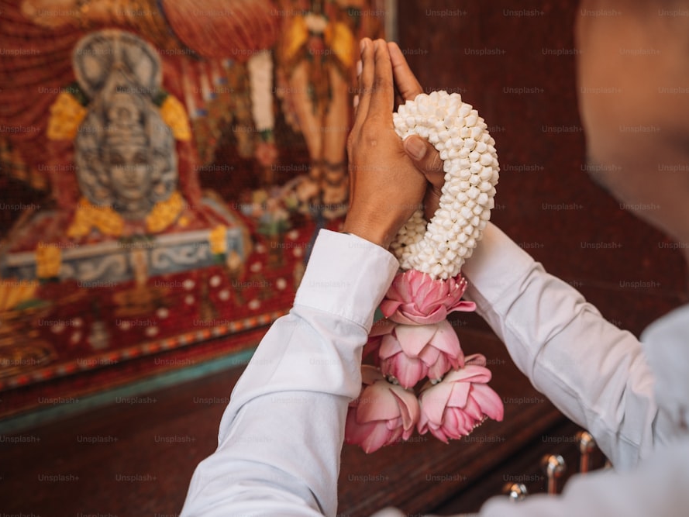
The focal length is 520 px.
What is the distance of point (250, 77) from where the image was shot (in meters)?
1.47

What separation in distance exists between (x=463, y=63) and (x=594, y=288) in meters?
0.85

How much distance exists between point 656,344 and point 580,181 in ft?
4.77

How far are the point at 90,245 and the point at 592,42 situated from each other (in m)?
1.13

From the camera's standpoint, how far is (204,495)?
395 mm

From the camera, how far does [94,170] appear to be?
3.97 ft

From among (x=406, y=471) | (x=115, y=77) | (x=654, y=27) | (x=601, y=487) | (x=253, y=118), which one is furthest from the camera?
(x=253, y=118)

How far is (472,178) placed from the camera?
51cm

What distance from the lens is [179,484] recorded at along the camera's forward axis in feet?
3.11

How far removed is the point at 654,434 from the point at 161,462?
871mm

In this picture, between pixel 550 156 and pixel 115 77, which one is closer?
pixel 115 77

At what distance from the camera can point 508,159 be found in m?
1.75

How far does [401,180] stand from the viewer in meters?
0.52

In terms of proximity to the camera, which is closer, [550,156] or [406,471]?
[406,471]

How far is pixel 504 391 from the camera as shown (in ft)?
4.20

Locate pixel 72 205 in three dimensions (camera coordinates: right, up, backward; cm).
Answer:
(-63, 12, -119)

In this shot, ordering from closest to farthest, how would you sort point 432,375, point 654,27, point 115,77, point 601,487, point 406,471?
point 601,487 < point 654,27 < point 432,375 < point 406,471 < point 115,77

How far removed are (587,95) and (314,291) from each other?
296mm

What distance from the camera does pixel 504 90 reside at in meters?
1.72

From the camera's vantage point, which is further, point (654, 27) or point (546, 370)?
point (546, 370)

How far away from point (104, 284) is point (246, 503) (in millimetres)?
1032

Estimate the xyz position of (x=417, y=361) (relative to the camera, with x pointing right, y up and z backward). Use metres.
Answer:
(0.08, -0.11, -0.56)

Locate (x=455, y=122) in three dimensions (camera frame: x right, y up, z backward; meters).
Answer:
(0.11, 0.13, -0.50)
